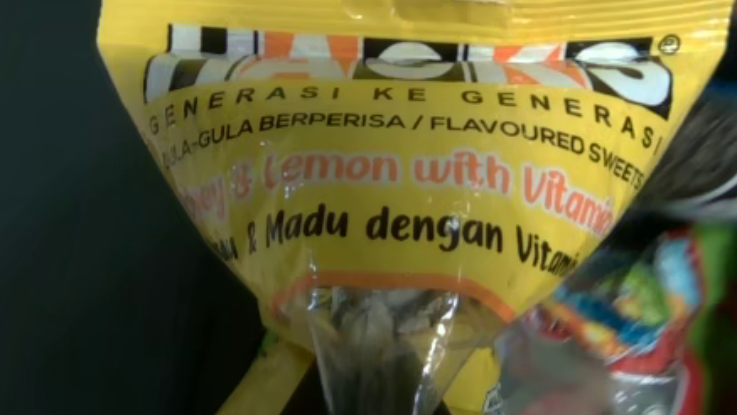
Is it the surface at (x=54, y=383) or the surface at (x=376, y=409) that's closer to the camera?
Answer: surface at (x=376, y=409)
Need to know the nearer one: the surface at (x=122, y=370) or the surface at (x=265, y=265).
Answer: surface at (x=265, y=265)
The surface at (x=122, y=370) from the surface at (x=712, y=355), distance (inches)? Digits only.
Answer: 7.5
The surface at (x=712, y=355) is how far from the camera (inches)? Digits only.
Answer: 6.9
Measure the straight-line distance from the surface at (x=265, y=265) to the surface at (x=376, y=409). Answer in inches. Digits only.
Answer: 1.1
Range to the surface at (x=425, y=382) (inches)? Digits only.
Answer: 2.8
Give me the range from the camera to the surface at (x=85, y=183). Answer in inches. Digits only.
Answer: 7.9
